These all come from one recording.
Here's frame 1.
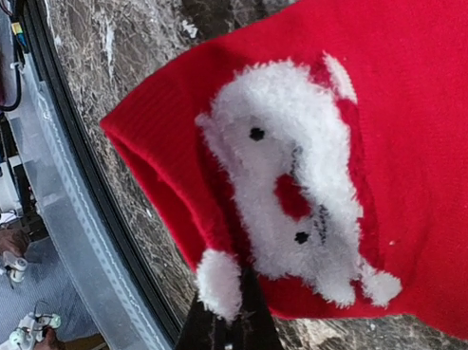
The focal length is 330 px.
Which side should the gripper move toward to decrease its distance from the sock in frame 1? right
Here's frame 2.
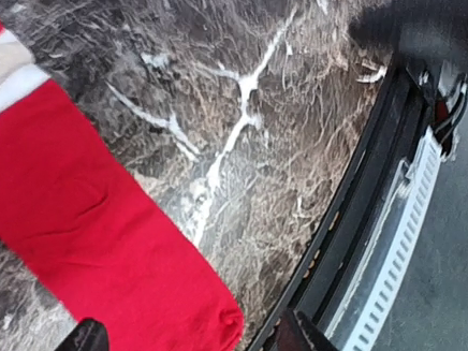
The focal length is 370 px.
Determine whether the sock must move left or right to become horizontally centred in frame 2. right
